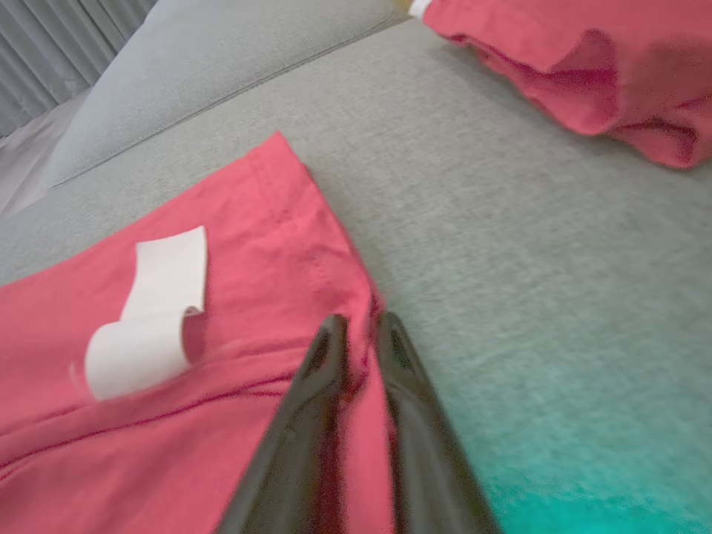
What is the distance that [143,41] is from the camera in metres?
0.756

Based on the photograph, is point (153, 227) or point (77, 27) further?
point (77, 27)

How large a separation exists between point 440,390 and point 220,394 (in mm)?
59

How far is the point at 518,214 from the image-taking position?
0.364 ft

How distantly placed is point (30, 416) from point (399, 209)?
0.131 meters

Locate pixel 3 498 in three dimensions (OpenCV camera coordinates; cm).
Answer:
(-9.9, 6.4, 9.2)

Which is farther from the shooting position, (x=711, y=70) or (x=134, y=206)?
(x=134, y=206)

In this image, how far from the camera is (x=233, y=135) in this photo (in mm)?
212

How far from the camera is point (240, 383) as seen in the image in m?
0.096

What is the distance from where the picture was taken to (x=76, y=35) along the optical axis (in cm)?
278.8

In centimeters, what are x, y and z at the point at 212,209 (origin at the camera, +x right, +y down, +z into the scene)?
(-5.7, -2.3, 14.7)

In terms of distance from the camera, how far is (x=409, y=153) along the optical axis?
0.478 feet

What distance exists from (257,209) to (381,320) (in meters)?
0.070

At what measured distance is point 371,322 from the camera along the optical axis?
0.325ft

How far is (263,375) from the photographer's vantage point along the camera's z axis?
0.096 meters

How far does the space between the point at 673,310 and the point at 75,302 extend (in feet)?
0.622

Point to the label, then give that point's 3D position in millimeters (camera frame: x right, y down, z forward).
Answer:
(148,311), at (-69, 15, 120)

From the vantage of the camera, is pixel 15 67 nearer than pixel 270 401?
No
